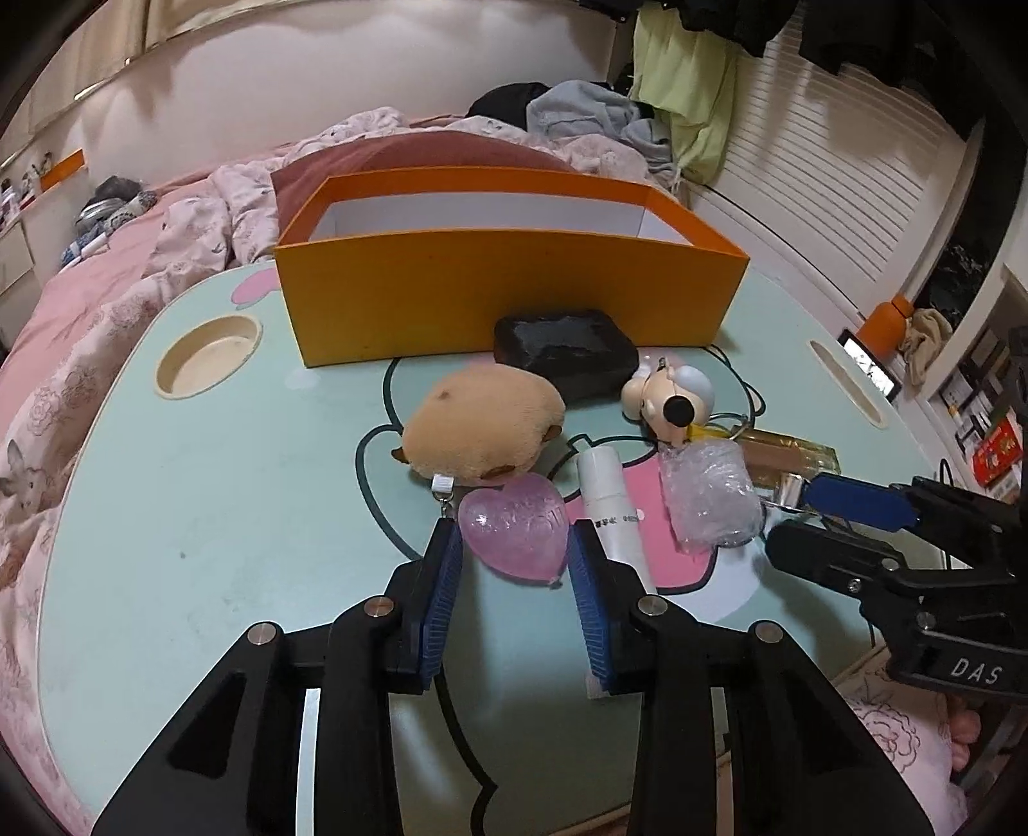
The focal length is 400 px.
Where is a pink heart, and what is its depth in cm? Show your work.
Pixel: (516, 536)
Endpoints: (500, 479), (533, 584)
Apparent size = √((533 − 500)² + (584 − 479)²) = 110 px
Real size ≈ 3.5 cm
Distance from the camera = focal length × real size ÷ apparent size = 400 × 3.5 ÷ 110 = 12.7 cm
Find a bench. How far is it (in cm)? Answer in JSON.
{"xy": [193, 515], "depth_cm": 11.9}
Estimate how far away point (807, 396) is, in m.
0.21
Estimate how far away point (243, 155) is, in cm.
79.2
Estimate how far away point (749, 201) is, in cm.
67.2
